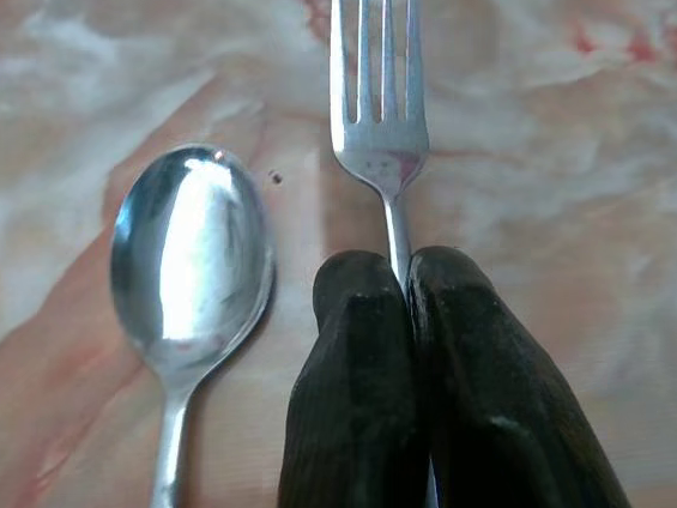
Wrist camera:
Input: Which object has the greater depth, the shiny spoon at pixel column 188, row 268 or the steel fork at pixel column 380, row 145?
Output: The steel fork is the farther one.
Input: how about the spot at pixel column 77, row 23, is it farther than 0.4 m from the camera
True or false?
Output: false
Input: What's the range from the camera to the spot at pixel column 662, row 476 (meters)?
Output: 0.119 m.
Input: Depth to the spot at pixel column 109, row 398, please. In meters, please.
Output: Close to 0.122 m.
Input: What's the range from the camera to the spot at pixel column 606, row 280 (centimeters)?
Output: Roughly 14.5 cm.
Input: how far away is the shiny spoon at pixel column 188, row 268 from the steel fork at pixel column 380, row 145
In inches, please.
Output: About 3.0 in, straight-line.
